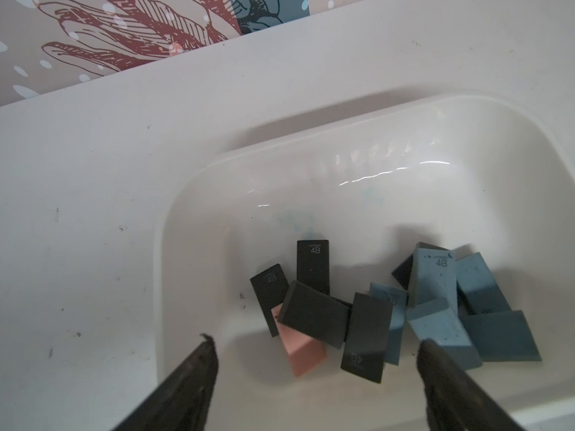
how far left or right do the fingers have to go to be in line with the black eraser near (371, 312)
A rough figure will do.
4cm to the right

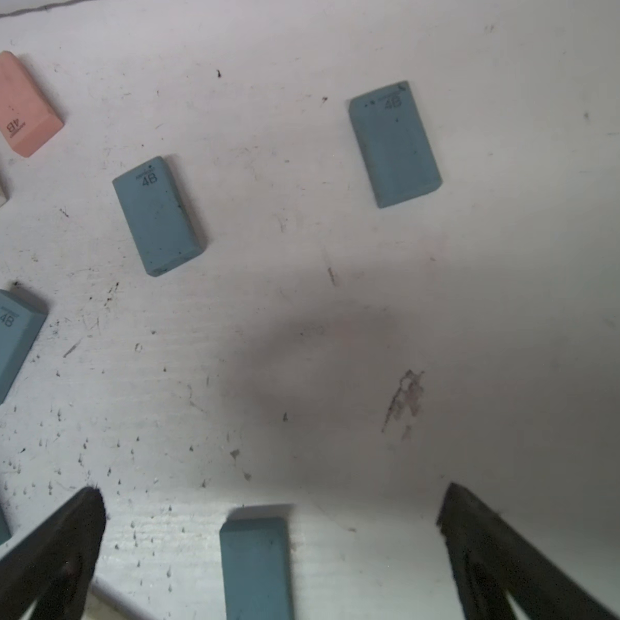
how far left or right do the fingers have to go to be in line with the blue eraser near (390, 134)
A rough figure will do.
5cm to the right

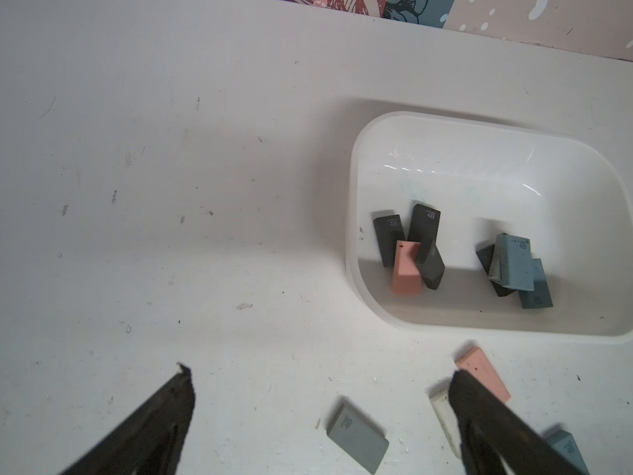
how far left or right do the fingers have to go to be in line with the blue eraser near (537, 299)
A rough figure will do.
21cm to the right

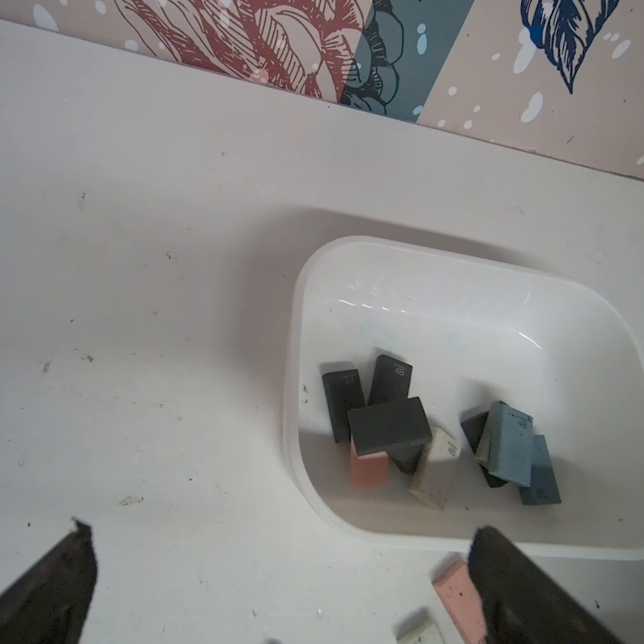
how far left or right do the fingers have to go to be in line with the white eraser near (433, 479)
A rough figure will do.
10cm to the right

